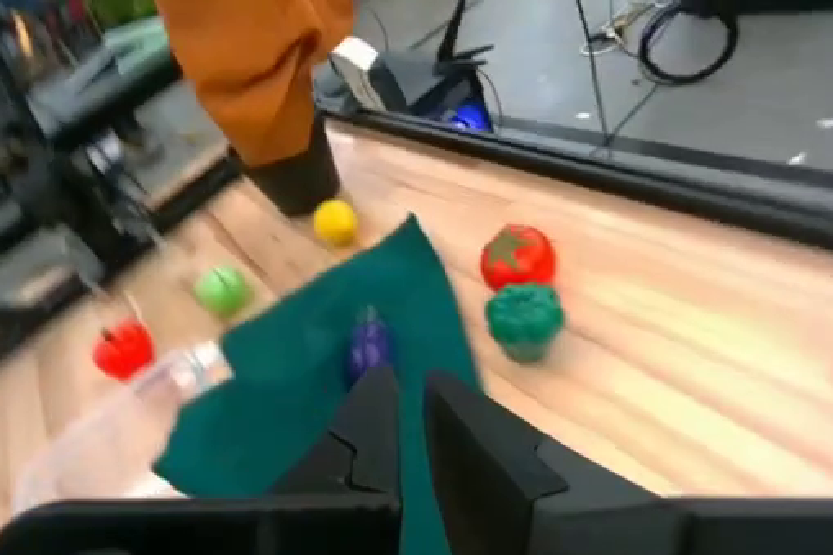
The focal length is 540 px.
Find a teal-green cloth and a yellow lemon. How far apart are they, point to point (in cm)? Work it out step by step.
Teal-green cloth: at (252, 423), depth ≈ 32.3 cm
Yellow lemon: at (333, 215), depth ≈ 54.1 cm
Gap in the image plane ≈ 16.6 cm
Depth gap = 54.1 − 32.3 = 21.8 cm
Straight-line distance = √(gap in the image plane² + depth gap²) = √(16.6² + 21.8²) = 27.4 cm
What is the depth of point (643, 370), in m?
0.33
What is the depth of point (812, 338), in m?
0.30
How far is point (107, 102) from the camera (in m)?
0.93
